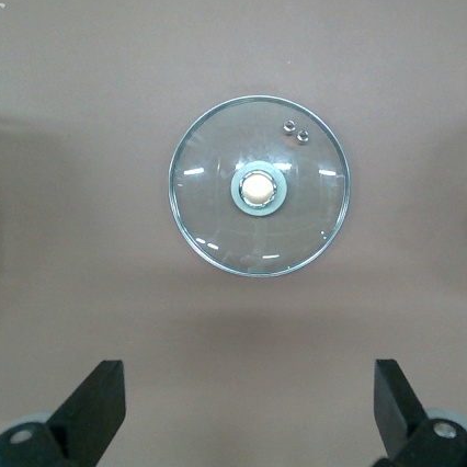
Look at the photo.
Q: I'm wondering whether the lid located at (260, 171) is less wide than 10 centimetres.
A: No.
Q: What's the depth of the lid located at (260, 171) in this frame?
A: About 517 millimetres.
